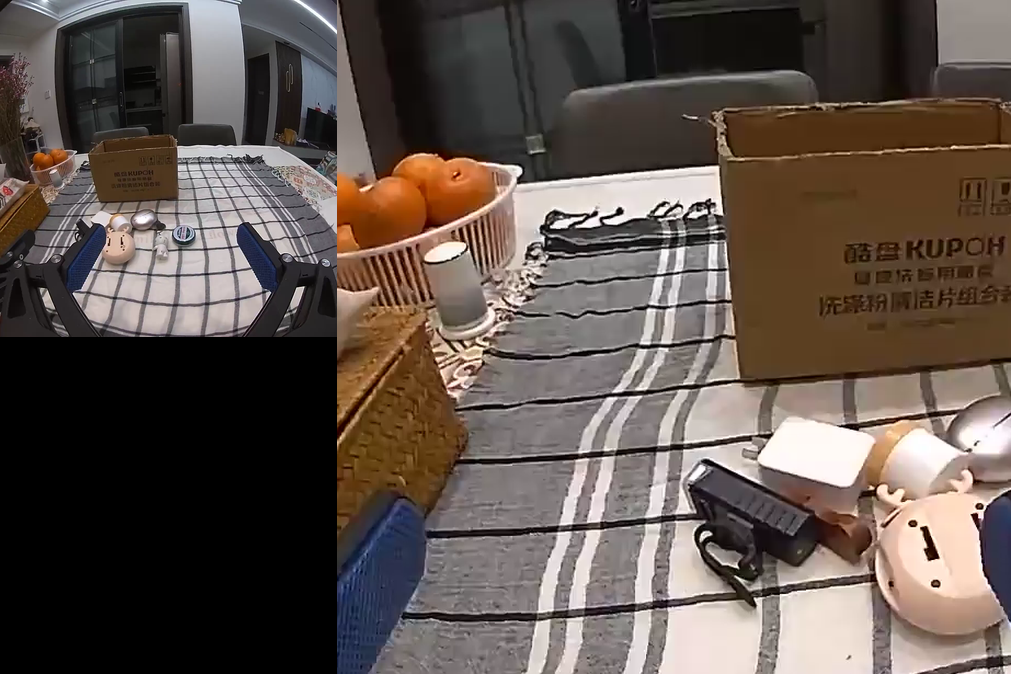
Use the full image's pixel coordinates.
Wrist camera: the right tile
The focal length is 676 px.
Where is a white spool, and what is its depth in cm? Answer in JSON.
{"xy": [919, 458], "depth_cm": 31.3}
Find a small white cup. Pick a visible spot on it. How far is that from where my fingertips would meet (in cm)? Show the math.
Where the fingertips would meet: pixel (700, 479), depth ≈ 13.1 cm
Small white cup: pixel (458, 283), depth ≈ 52.5 cm
Forward = object depth - fingertip depth = 52.5 - 13.1 = 39.4 cm
Right of the fingertips ≈ -19.7 cm
Down from the fingertips ≈ -5.1 cm
Total distance = √(forward² + right² + down²) = √(39.4² + (-19.7)² + (-5.1)²) = 44.3 cm
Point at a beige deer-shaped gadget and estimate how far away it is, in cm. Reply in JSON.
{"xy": [930, 562], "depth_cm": 26.1}
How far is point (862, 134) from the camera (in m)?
0.496
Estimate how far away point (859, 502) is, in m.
0.340
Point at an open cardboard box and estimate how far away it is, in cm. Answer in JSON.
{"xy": [903, 245], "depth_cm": 38.5}
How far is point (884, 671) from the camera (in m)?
0.249
